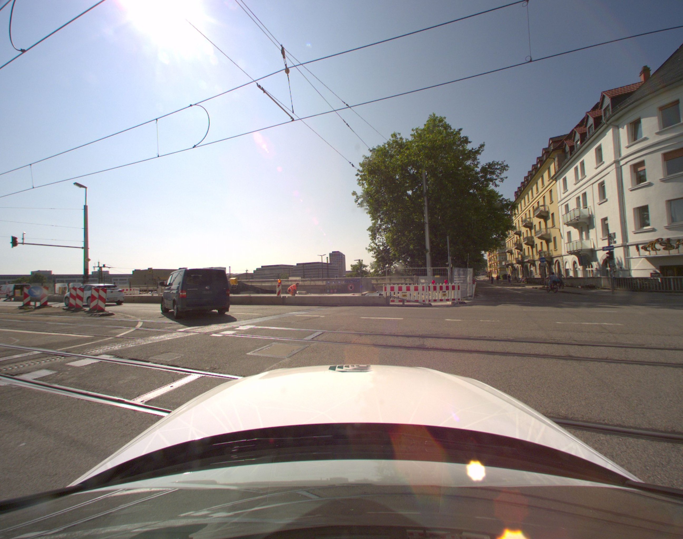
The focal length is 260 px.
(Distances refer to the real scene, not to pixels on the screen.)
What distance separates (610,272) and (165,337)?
34479 mm

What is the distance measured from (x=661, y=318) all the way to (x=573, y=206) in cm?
2975

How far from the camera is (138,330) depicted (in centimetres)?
763

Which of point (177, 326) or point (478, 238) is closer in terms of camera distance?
point (177, 326)

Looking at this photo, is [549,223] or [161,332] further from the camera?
[549,223]

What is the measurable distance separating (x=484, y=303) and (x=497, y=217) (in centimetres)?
1235

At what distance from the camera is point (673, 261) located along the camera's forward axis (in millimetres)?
18129

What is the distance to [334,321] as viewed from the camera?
8.38 metres

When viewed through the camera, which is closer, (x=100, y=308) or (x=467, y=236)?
(x=100, y=308)

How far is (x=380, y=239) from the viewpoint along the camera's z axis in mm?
30005

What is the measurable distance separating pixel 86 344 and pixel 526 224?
60.0 metres

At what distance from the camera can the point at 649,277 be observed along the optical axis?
19.5 metres

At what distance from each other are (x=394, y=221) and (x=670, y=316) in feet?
55.4

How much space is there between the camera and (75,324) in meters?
8.92

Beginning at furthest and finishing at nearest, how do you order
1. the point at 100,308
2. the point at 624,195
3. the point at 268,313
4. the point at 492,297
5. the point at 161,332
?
the point at 624,195 → the point at 492,297 → the point at 100,308 → the point at 268,313 → the point at 161,332

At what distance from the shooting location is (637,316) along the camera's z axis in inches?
317

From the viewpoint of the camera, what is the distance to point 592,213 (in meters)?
25.9

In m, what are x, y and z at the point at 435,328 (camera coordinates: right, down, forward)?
(2.41, 1.59, 6.86)

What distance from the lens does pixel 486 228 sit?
67.8ft

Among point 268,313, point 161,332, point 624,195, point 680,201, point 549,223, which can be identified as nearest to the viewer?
point 161,332

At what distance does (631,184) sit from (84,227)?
169 feet

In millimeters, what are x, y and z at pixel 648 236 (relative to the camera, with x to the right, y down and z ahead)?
(22918, -2371, 19404)

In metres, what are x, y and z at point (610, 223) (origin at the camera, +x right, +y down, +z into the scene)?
(23.85, -4.01, 23.06)
